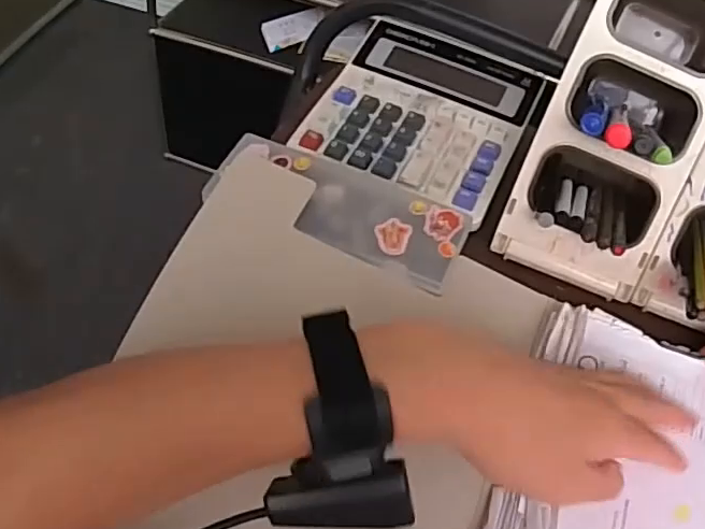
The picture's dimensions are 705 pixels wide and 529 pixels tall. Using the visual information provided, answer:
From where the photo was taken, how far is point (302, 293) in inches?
15.04

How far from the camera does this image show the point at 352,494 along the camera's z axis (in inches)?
11.36

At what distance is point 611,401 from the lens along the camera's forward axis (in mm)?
315

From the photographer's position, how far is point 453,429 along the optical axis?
27.3cm

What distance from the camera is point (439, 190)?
0.461 m

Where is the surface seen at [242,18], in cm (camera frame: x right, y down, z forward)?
(-23.0, -43.9, 114.9)

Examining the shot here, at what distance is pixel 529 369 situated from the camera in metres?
0.298

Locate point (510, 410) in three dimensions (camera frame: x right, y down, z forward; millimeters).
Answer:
(68, 64, 279)

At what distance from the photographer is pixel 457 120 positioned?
497 millimetres

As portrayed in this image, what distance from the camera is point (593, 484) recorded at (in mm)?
291

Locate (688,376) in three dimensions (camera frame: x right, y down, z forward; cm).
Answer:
(21.9, 7.3, 38.9)

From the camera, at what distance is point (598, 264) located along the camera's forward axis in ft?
1.387
